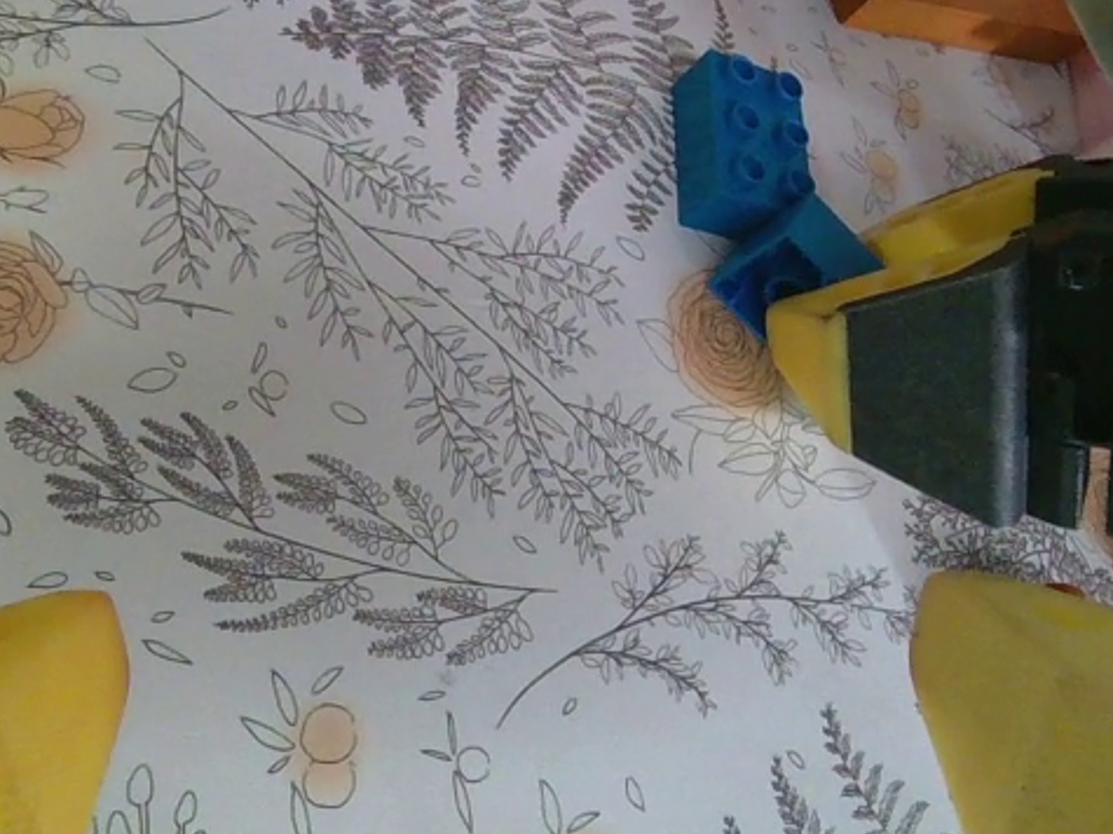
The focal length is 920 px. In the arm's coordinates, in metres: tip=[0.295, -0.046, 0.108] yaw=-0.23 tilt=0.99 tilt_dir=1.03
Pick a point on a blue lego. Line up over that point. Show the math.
Blue lego: at (739, 118)
Going straight down, the gripper lands at: (306, 685)
Offset right in the picture ~ 0.099 m
Offset up in the picture ~ 0.140 m
Picture right, in the arm's axes = (cos(yaw), sin(yaw)) = (cos(-0.23), sin(-0.23)) = (0.974, -0.228)
Picture up, in the arm's axes = (-sin(yaw), cos(yaw)) = (0.228, 0.974)
Move = offset right * picture right + offset up * picture up = 0.099 * (0.974, -0.228) + 0.140 * (0.228, 0.974) = (0.128, 0.114) m
New position = tip + move = (0.295, -0.046) + (0.128, 0.114) = (0.423, 0.068) m
Distance to move = sqrt(0.128**2 + 0.114**2) = 0.171 m
Already lined up (within 0.02 m)? 0.171 >= 0.02, so no
